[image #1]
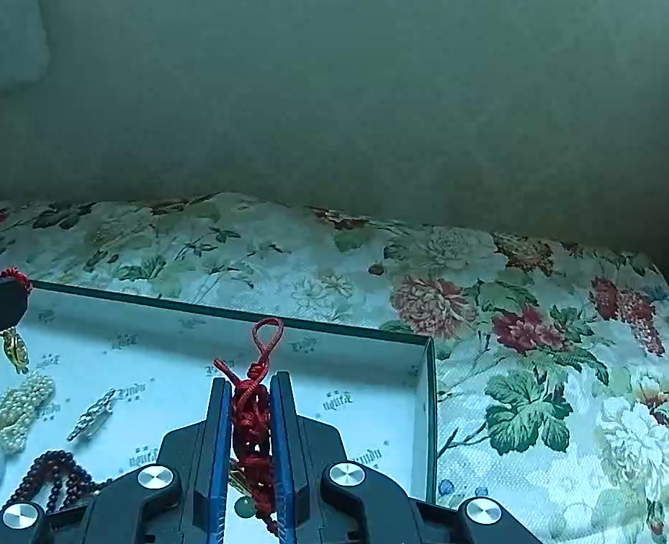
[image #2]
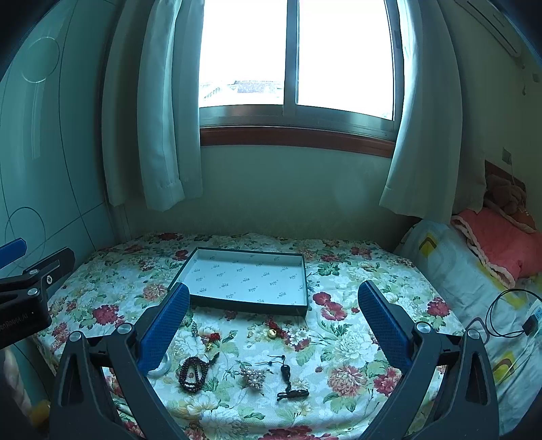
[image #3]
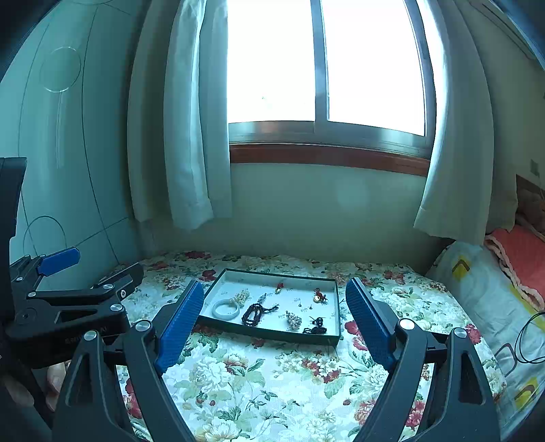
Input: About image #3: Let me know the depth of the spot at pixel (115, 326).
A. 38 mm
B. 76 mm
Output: B
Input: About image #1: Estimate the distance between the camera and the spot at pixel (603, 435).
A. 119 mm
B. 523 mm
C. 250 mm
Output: C
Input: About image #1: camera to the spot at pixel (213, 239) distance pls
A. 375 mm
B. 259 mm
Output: A
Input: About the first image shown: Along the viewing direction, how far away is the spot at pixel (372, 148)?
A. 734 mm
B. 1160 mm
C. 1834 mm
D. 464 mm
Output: D
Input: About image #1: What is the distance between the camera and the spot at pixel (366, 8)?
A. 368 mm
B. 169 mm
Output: A
